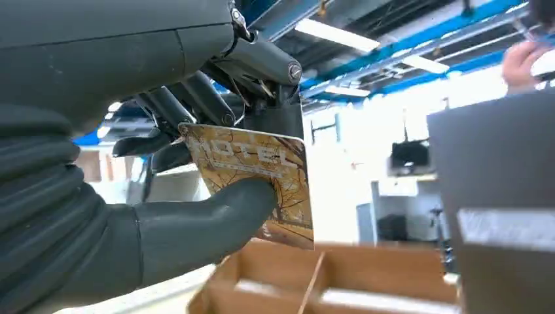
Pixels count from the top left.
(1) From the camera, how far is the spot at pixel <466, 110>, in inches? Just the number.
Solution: 9.4
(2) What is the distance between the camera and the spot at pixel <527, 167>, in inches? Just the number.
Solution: 8.3
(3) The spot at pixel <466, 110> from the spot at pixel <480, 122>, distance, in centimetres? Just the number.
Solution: 1.4
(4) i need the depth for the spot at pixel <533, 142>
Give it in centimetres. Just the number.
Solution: 20.9
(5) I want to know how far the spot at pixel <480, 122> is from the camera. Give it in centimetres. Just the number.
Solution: 23.2
